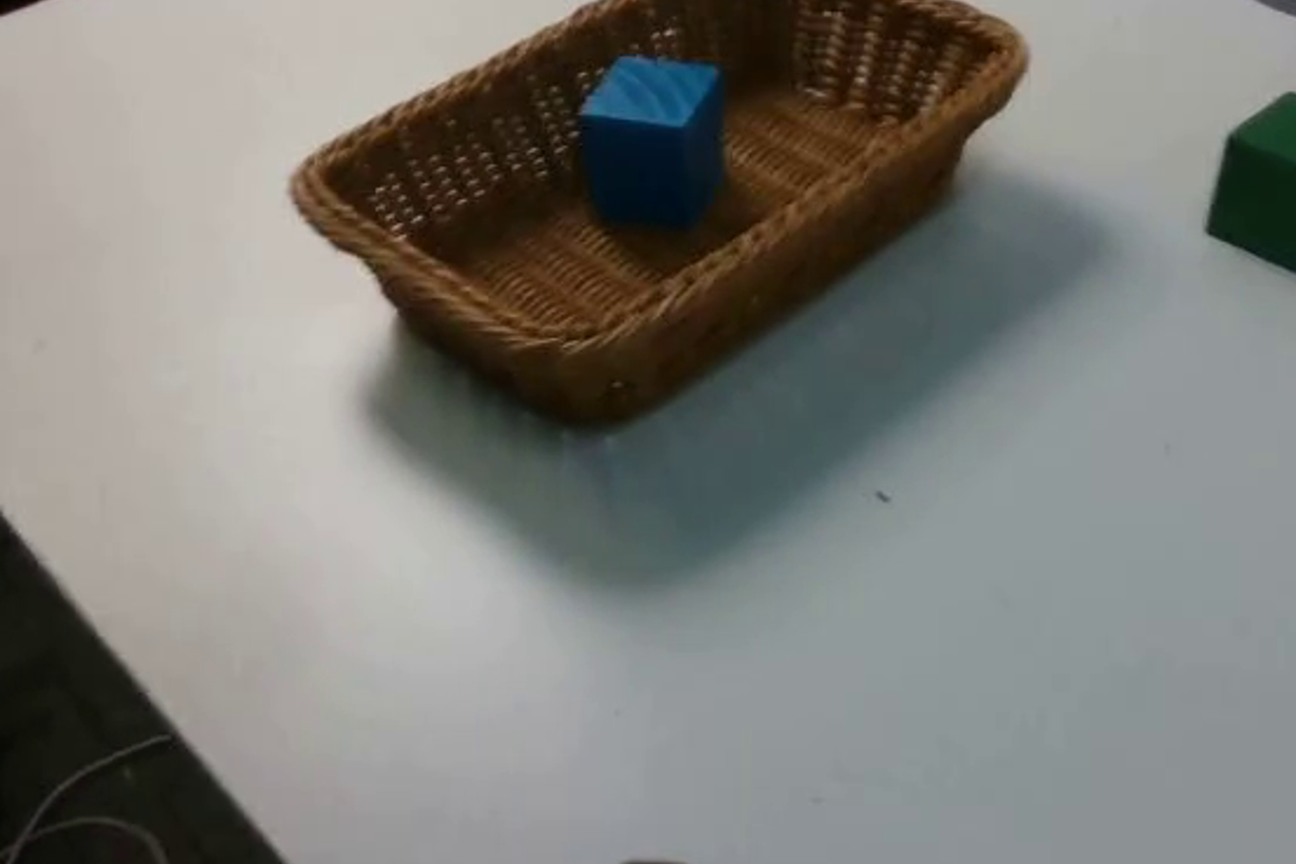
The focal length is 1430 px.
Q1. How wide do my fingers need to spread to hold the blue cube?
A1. Maybe 6.4 centimeters.

